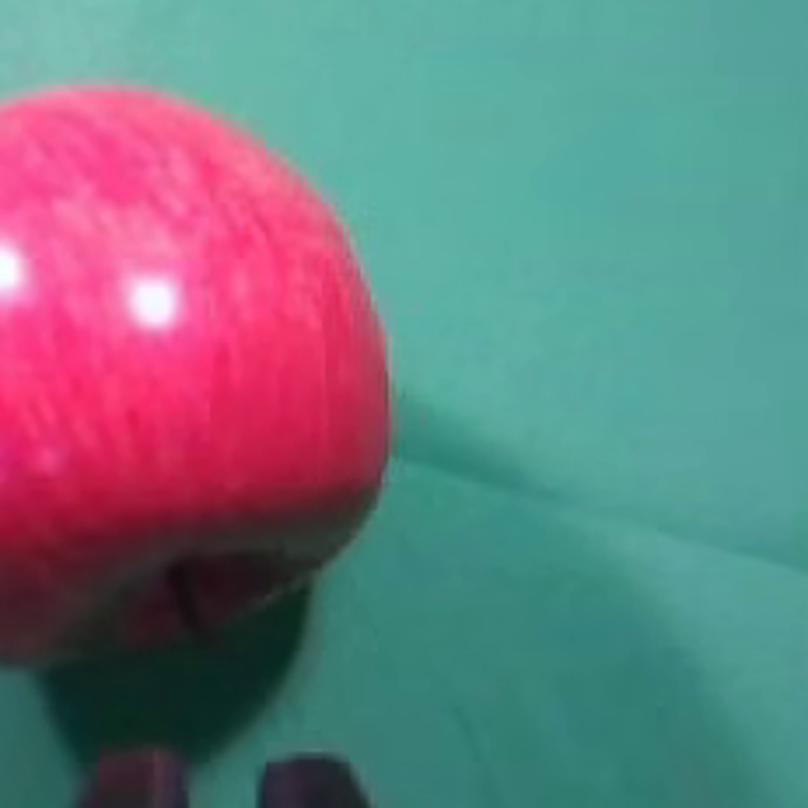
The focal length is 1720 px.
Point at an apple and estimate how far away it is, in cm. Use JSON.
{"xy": [106, 355], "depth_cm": 20.5}
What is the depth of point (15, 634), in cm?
22.4
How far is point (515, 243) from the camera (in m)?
0.295
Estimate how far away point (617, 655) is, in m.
0.272
